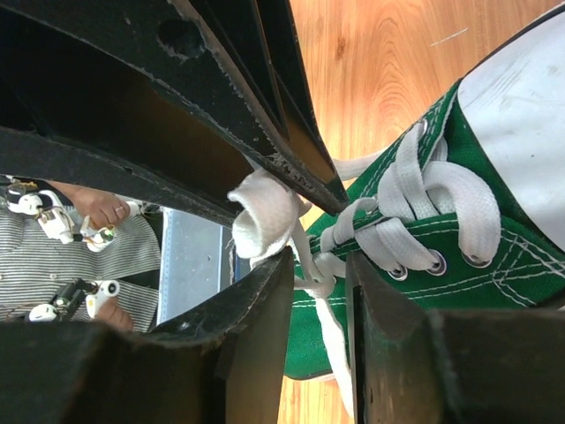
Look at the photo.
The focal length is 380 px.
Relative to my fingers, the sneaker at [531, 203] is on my right.
